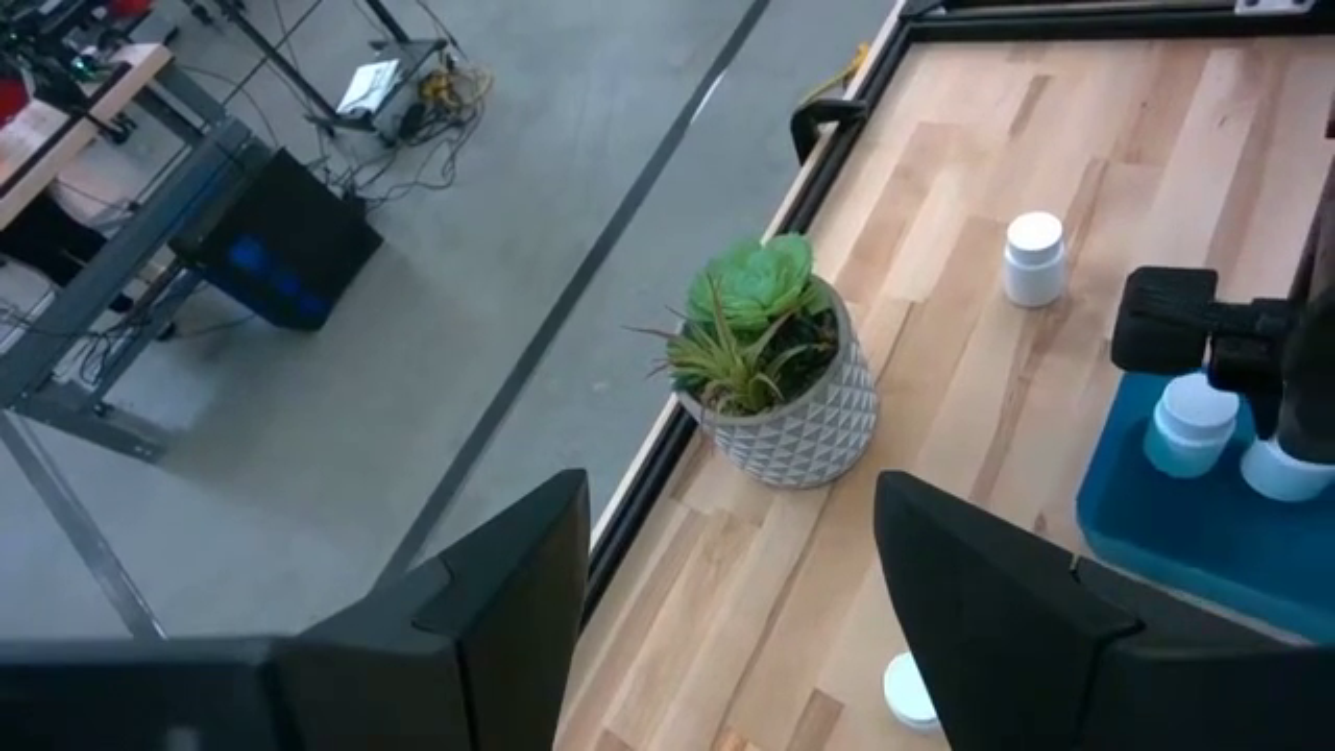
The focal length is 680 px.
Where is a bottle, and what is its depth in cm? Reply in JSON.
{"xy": [1035, 249], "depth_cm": 48.4}
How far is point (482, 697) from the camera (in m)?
0.063
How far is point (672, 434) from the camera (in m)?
0.606
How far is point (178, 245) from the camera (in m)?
2.178
